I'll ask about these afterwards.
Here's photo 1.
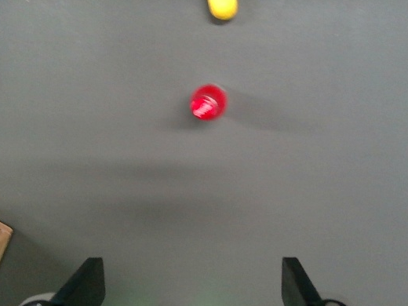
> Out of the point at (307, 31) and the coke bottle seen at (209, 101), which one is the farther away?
point at (307, 31)
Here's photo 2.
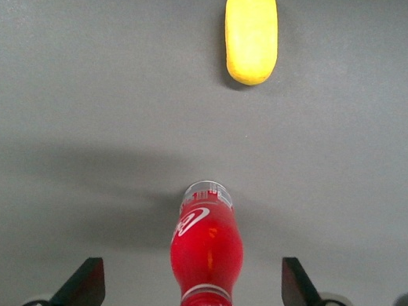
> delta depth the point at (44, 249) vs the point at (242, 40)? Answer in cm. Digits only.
7.8
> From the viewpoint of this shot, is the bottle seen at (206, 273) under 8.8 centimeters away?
no
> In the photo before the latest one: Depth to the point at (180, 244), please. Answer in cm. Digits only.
62.4
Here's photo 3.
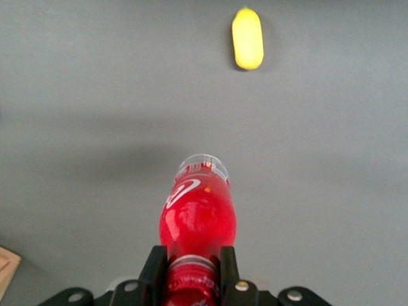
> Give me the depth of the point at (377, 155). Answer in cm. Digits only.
54.2
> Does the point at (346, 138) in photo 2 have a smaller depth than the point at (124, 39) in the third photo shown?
yes
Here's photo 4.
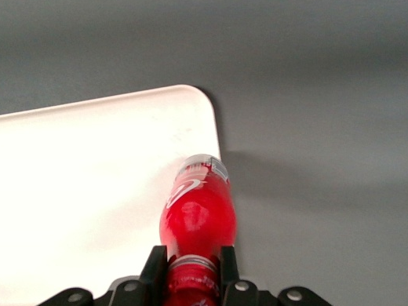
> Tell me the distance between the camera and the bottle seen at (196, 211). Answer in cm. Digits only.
17.0
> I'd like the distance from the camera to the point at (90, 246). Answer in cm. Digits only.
39.3
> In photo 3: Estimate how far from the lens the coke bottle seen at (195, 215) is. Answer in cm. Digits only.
17.1
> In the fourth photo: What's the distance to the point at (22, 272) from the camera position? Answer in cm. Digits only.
41.2
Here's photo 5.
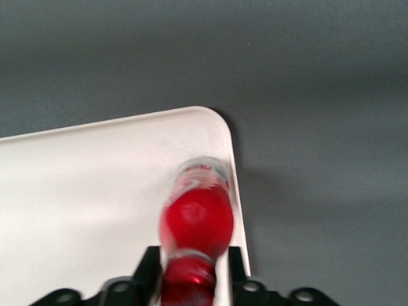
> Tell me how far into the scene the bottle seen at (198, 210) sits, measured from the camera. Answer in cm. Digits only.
16.8
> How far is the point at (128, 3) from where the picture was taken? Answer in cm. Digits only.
30.6
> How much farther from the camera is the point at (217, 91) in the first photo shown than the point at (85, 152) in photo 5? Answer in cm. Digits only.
11.3
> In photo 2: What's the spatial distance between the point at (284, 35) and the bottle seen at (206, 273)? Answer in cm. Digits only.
23.3
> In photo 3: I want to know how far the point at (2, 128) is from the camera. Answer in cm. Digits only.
54.7
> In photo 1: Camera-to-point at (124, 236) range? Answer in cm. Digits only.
63.0
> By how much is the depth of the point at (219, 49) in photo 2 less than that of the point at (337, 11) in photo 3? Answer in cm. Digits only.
17.7
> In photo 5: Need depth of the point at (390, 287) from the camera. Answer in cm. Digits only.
30.6
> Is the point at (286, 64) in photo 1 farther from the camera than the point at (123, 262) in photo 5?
yes
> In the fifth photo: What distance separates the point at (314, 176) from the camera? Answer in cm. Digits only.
30.3
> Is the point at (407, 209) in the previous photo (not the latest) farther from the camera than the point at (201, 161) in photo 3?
yes
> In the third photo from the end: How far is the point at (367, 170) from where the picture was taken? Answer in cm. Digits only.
55.3
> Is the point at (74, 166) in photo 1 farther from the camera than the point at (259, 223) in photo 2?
yes
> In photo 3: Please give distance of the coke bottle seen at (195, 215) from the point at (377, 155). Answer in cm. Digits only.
49.0
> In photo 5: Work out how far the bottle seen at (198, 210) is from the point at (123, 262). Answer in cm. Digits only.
20.9
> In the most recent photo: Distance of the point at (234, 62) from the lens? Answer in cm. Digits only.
30.0
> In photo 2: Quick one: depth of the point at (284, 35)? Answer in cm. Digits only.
29.2
